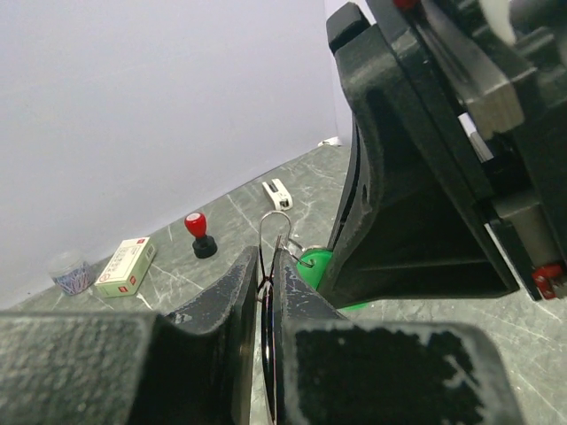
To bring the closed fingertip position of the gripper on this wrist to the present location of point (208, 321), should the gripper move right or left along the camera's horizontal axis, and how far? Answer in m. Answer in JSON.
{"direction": "left", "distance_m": 0.017}

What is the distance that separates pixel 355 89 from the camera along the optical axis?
0.253 ft

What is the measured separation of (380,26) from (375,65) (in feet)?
0.046

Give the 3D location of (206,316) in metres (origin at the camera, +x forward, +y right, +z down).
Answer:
(0.076, -0.017, 0.022)

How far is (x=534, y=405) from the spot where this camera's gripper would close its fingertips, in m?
0.324

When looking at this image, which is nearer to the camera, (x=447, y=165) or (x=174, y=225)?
(x=447, y=165)

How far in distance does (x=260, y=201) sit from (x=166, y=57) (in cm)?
32.9

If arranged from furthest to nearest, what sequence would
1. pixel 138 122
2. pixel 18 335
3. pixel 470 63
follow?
pixel 138 122, pixel 470 63, pixel 18 335

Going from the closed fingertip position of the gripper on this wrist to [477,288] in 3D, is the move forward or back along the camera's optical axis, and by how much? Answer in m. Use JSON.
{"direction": "back", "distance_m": 0.027}

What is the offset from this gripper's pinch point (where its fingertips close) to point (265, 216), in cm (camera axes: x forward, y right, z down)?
(49.2, -3.3, -1.6)

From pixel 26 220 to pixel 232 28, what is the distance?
0.523 m

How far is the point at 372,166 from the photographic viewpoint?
0.299ft

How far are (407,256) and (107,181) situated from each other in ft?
2.132

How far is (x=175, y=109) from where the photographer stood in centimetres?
68.4

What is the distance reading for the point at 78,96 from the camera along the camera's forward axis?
0.572 meters

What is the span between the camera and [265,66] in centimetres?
77.7

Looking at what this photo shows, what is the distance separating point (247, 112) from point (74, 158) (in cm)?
36.6

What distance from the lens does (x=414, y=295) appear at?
0.140 metres

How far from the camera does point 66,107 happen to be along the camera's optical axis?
1.857 feet

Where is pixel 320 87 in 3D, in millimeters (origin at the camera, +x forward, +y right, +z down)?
(896, 97, -331)

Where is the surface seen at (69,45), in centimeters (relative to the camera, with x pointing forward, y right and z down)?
(54.1, -33.6, -26.7)

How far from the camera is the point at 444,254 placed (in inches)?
4.57

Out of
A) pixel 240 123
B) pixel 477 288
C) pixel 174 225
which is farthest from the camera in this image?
pixel 240 123

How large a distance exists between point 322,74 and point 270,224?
18.10 inches

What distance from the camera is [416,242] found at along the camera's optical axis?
11.7 cm

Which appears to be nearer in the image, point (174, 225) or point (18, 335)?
point (18, 335)
